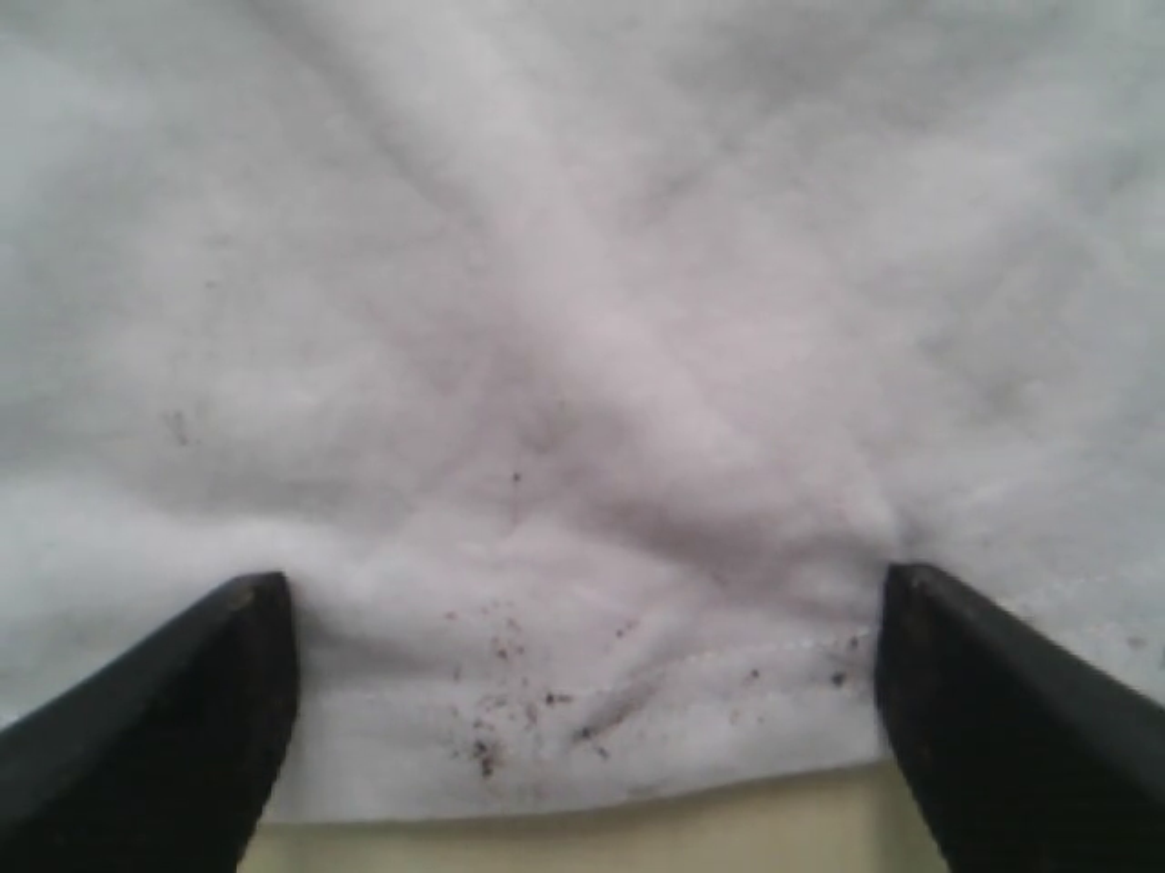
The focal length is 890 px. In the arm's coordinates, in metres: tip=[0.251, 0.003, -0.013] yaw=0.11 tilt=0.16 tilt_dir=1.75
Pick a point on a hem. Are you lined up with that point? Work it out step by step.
Hem: at (729, 681)
Spot straight below the gripper: (591, 634)
Offset right in the image ≈ 0.018 m
Offset up in the image ≈ -0.007 m
Image right, in the arm's axes = (cos(yaw), sin(yaw)) = (cos(0.11), sin(0.11)) = (0.994, 0.110)
Image up, in the arm's axes = (-sin(yaw), cos(yaw)) = (-0.110, 0.994)
Move = offset right × image right + offset up × image up = 0.018 × (0.994, 0.110) + (-0.007) × (-0.110, 0.994) = (0.019, -0.005) m
Target = tip + move = (0.251, 0.003) + (0.019, -0.005) = (0.270, -0.002) m
Length of the move = √(0.019² + (-0.005)²) = 0.01965 m
Lined up (within 0.02 m)? 0.01965 < 0.02, so yes
